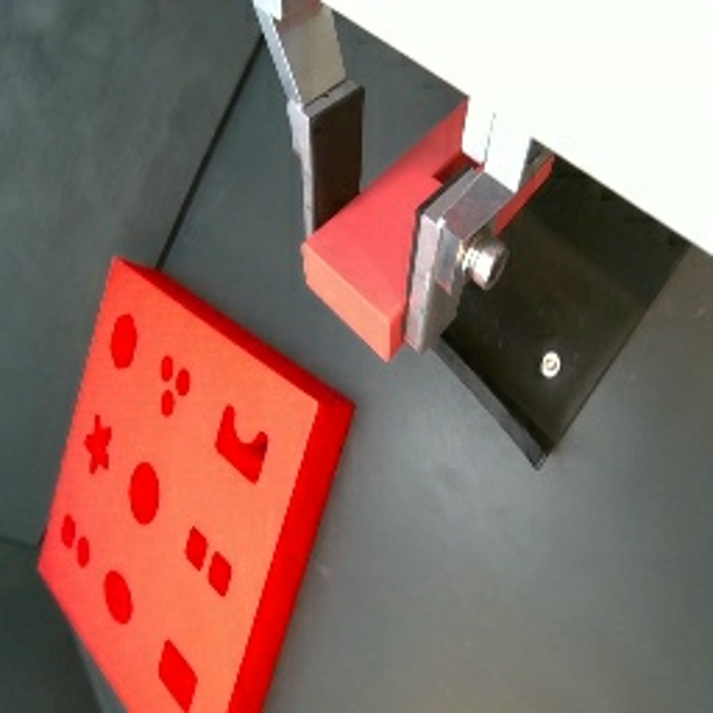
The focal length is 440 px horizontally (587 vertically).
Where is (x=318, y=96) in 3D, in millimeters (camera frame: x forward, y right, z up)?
(136, -9, 62)

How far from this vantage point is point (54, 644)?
0.430 metres

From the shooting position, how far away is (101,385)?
1.203 feet

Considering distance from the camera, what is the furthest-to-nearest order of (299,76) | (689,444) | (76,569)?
1. (76,569)
2. (689,444)
3. (299,76)

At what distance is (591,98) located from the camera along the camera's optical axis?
6.4 centimetres

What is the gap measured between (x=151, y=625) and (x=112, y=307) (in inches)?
7.62

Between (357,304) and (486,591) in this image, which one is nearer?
(357,304)

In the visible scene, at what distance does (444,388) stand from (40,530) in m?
0.461

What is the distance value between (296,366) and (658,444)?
0.226 m

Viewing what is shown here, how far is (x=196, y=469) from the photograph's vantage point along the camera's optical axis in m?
0.309

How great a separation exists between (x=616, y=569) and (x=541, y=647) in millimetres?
53

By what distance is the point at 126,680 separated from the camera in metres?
0.330

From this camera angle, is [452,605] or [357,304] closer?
[357,304]

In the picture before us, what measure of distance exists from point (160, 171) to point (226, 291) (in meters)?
0.102

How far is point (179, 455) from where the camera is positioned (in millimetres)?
317

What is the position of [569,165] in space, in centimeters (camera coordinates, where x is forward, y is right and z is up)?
(22.5, 11.5, 7.6)

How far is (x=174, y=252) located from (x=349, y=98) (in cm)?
31.3

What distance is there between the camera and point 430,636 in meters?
0.273

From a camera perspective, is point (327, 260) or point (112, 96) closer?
point (327, 260)

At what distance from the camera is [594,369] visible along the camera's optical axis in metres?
0.233

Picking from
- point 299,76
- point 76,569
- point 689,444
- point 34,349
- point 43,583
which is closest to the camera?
point 299,76

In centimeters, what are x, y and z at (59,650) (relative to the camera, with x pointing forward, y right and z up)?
(42.9, -28.6, -21.7)

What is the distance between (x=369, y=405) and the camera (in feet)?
0.995
